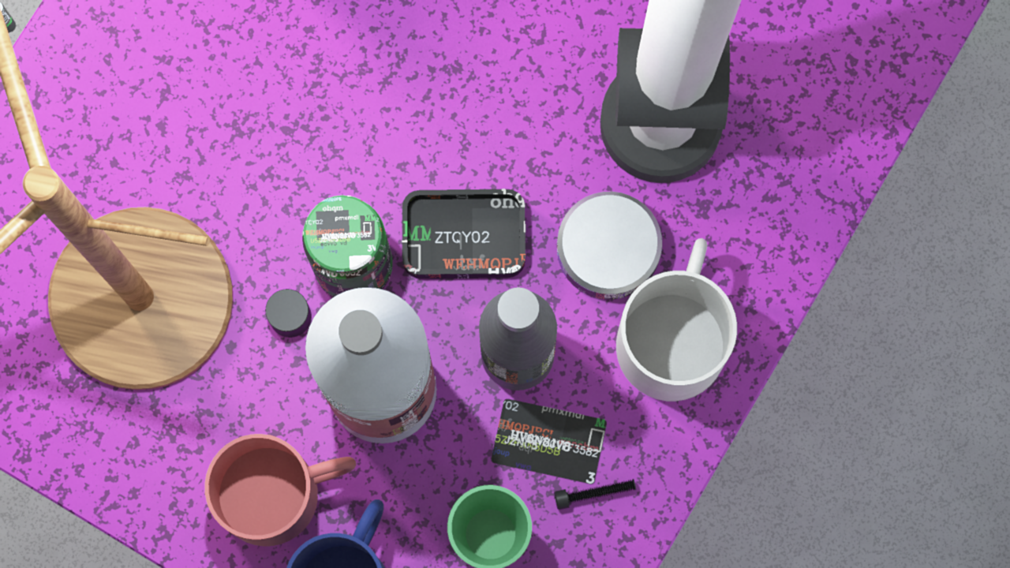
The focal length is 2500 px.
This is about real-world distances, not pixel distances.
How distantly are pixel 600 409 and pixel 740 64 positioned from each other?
314 millimetres

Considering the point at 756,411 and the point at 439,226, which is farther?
the point at 756,411

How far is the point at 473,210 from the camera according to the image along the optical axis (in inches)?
81.35

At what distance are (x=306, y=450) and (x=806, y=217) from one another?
17.87 inches

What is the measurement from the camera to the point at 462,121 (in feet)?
6.832

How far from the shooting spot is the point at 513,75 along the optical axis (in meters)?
2.089

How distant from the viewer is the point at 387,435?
1982 millimetres

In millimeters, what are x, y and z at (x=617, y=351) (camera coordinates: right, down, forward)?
(91, 55, 2035)

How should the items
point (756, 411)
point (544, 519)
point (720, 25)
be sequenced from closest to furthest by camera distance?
point (720, 25)
point (544, 519)
point (756, 411)

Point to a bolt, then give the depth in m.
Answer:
(592, 493), 2.017 m

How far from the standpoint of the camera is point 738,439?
2.721 meters

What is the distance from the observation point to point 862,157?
2076 mm

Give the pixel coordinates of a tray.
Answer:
[463, 233]

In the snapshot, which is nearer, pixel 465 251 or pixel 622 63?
pixel 622 63

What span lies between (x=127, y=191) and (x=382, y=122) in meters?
0.218

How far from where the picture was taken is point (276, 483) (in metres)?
2.026

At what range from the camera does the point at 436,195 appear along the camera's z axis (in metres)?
2.051

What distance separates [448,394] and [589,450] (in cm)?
12.4

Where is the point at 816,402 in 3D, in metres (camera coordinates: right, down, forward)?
(0.339, 0.129, 2.728)
